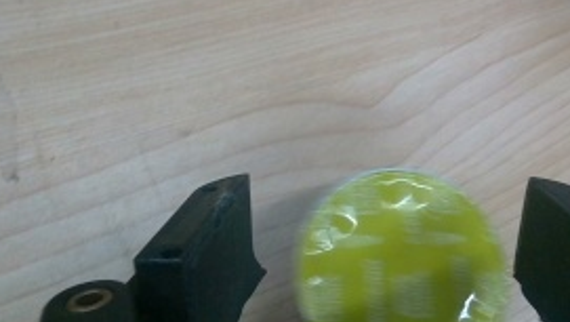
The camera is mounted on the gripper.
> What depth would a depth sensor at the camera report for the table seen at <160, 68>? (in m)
0.174 m
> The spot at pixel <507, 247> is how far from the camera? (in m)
0.145 m
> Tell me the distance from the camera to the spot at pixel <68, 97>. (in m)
0.169 m
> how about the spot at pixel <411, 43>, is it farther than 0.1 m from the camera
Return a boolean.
True
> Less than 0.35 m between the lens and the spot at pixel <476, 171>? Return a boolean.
True
